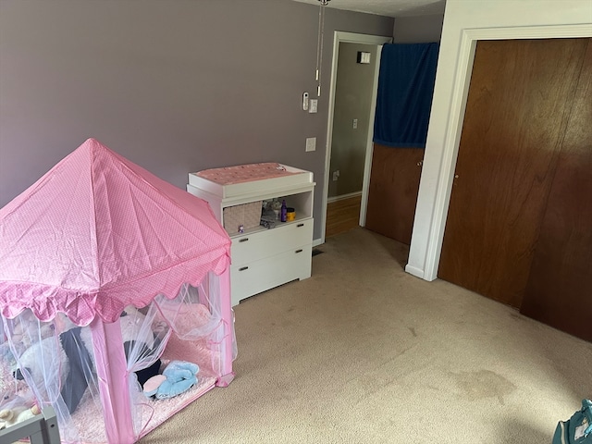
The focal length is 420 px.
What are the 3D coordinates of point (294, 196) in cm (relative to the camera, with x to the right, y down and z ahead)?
(-1, -21, 350)

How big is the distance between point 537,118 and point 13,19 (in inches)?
125

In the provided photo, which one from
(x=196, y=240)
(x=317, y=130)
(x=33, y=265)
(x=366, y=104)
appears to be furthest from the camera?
(x=366, y=104)

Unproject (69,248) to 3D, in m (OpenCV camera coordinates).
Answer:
(-0.88, 0.10, 1.63)

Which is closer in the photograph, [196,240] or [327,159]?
[196,240]

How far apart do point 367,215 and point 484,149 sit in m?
1.76

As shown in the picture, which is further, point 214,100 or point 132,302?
point 214,100

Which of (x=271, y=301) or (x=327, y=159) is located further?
(x=327, y=159)

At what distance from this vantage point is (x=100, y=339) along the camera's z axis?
65.1 inches

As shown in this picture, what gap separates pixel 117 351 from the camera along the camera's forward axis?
171 cm

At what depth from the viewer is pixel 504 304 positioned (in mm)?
3258

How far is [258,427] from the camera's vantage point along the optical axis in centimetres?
204

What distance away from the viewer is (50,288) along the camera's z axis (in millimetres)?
1551

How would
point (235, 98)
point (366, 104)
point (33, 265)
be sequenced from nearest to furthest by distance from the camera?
point (33, 265), point (235, 98), point (366, 104)

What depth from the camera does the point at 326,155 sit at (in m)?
4.00

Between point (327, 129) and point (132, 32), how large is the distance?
6.17 ft

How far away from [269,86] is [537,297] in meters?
2.54

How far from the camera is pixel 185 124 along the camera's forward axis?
9.65ft

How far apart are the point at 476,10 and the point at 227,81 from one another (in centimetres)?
179

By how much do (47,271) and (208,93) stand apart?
1821mm

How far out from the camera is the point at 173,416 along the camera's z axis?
2094 millimetres

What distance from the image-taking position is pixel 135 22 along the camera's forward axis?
256cm

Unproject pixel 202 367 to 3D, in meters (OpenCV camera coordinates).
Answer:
(-0.53, 0.83, 2.39)
